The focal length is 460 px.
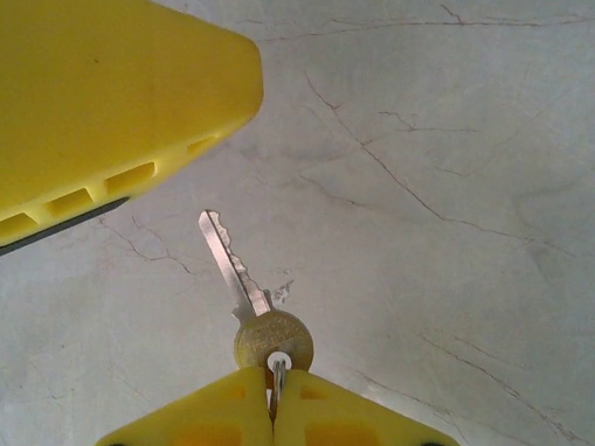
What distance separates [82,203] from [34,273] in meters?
0.153

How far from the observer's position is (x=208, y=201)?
0.159 m

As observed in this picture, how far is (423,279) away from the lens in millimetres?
125

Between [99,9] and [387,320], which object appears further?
[387,320]

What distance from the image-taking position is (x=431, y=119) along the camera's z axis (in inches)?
4.90

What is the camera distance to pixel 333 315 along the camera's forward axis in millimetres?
137

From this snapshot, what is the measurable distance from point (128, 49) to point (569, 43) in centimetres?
9.9

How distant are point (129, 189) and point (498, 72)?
0.093 metres

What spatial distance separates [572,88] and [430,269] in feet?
0.176

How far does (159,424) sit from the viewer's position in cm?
6.8

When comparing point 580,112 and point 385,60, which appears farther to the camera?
point 385,60

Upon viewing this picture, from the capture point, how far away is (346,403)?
75 millimetres

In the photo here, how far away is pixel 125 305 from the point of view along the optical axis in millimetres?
178

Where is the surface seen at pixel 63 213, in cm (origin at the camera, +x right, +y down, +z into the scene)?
(-4.3, -0.2, 8.1)

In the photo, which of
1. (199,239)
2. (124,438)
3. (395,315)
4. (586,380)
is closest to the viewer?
(124,438)

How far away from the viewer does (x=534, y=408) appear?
0.369 feet

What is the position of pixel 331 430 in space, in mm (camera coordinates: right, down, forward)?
(5, 32, 71)

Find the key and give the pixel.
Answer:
(243, 281)
